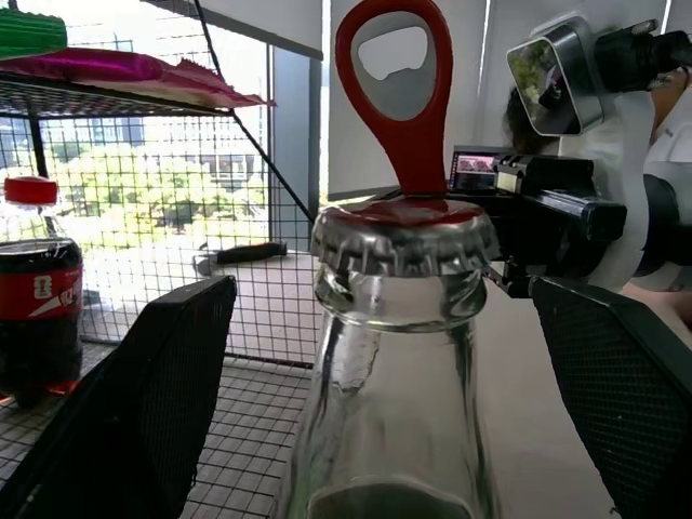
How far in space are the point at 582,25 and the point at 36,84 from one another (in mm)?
224

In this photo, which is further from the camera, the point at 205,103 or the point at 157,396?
the point at 205,103

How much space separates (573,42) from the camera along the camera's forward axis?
0.145 metres

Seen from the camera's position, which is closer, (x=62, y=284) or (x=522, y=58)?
(x=522, y=58)

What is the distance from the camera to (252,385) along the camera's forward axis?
0.332m

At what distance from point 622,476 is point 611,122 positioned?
0.431 ft

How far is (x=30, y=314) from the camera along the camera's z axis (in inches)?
11.28

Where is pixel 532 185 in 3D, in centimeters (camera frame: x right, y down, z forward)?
(6.8, -2.8, 15.7)

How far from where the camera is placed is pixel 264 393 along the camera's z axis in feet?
1.057

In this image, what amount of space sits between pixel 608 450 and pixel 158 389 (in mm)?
72

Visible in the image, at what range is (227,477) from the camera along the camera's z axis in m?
0.239

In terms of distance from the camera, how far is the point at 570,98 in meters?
0.152

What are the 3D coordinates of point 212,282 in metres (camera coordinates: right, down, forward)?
(-0.029, 0.004, 0.090)

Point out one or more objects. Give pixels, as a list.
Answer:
- crown cap [400, 240]

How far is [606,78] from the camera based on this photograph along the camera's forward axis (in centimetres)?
14.8

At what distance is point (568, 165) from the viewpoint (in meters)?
0.156

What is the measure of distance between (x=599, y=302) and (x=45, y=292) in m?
0.331

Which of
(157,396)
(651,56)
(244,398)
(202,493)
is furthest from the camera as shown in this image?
(244,398)
